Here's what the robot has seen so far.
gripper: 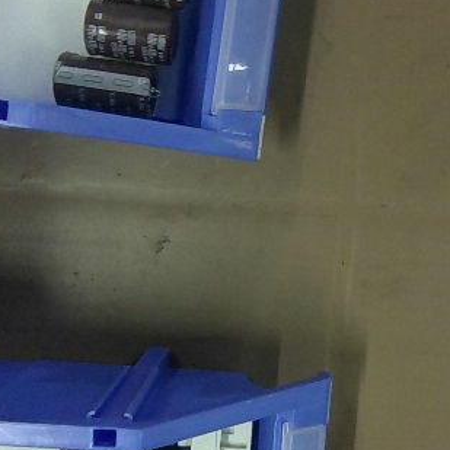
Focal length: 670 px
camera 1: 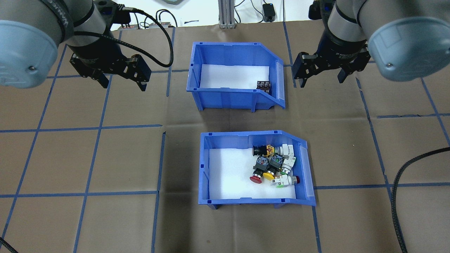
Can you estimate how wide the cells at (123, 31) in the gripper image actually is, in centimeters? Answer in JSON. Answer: {"result_cm": 3.0}
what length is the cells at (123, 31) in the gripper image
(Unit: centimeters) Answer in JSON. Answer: {"result_cm": 5.1}
